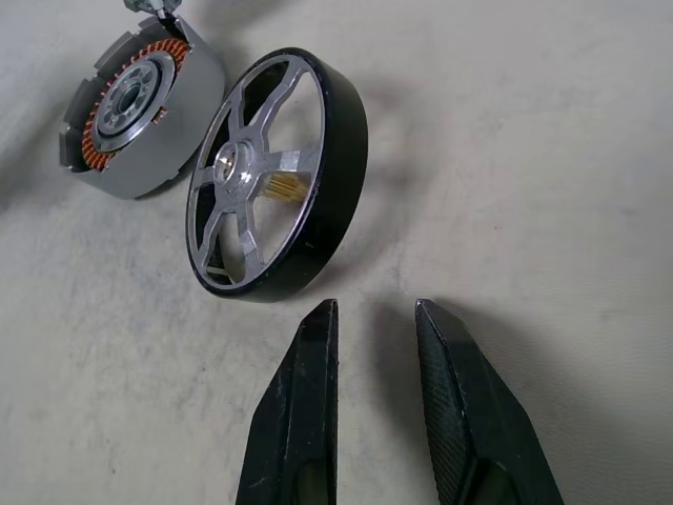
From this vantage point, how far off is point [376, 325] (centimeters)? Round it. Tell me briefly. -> The z-distance from the camera to point [376, 325] is 11 centimeters.
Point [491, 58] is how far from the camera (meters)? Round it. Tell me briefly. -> Point [491, 58] has a depth from the camera of 0.13 meters.
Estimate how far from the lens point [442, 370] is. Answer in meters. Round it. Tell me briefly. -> Along the camera's viewing axis, point [442, 370] is 0.08 meters out.
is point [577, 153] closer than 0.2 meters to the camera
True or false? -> True.
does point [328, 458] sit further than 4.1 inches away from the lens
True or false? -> False.
